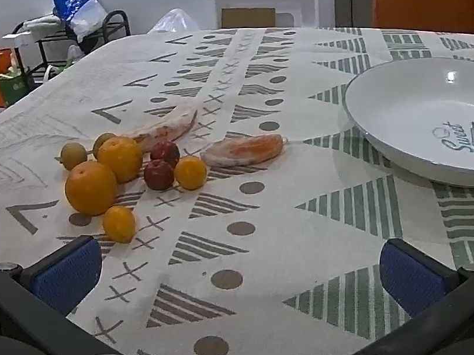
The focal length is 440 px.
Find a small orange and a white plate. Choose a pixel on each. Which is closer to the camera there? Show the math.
Small orange: at (90, 187), depth ≈ 30.4 cm
White plate: at (451, 121), depth ≈ 37.2 cm
Depths: 30.4 < 37.2
Closer to the camera: small orange
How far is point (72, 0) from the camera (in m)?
1.894
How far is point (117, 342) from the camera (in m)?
0.214
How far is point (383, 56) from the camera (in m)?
0.515
